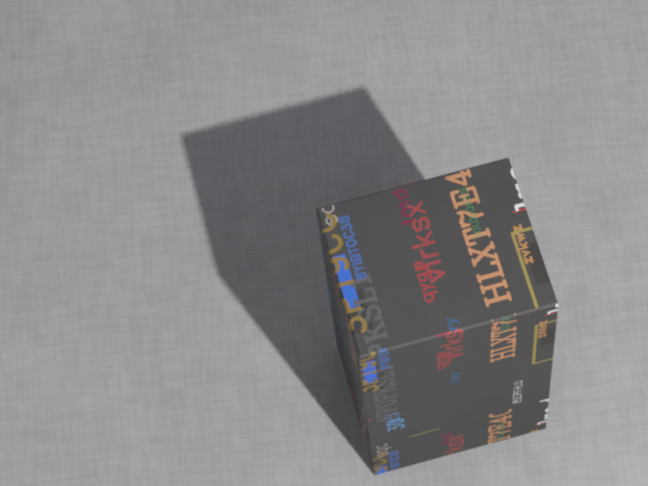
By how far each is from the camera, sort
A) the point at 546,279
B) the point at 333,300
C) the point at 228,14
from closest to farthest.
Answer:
the point at 546,279
the point at 333,300
the point at 228,14

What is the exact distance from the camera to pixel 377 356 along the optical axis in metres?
0.792

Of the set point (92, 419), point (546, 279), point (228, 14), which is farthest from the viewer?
point (228, 14)

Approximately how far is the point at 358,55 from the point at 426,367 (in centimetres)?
23.5

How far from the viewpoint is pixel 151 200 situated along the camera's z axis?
3.214 feet

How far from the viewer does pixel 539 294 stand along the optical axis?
0.794 metres

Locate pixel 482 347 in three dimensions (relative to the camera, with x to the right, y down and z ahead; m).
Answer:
(0.061, 0.040, 0.812)

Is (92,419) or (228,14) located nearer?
(92,419)

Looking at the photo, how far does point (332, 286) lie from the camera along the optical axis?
844 mm

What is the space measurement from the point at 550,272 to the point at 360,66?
0.138 m

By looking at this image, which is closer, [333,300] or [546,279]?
[546,279]

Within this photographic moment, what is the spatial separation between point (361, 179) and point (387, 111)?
0.123 ft

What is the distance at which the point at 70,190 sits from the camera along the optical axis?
38.76 inches

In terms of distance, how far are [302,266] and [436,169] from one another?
78 millimetres

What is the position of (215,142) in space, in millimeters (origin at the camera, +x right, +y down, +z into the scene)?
(-51, -47, 990)

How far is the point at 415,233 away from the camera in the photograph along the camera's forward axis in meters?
0.807

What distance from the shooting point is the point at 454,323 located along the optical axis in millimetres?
791

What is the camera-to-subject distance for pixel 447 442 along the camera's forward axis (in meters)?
0.903

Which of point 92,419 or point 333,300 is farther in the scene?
point 92,419

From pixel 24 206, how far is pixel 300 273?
13.5 cm

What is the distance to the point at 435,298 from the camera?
2.611 ft

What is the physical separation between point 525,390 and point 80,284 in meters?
0.221

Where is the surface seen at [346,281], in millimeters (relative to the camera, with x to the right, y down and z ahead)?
(8, 15, 801)
